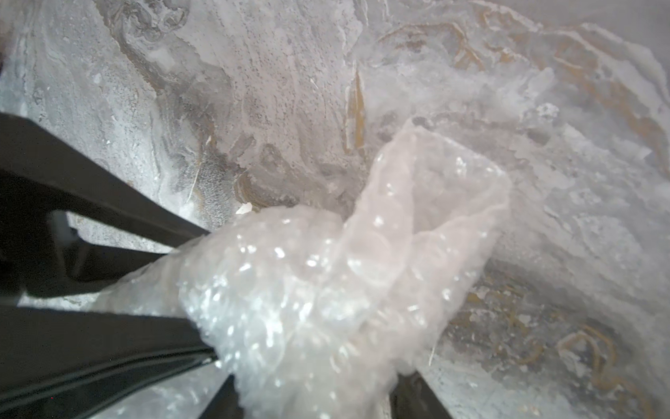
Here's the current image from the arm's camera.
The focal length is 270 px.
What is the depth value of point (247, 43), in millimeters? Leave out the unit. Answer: 207
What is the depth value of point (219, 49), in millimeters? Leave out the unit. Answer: 214
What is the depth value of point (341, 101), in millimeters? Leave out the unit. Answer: 175
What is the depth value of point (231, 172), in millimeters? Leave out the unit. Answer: 190
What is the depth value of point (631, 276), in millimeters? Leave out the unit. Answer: 121
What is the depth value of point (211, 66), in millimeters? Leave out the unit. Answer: 213
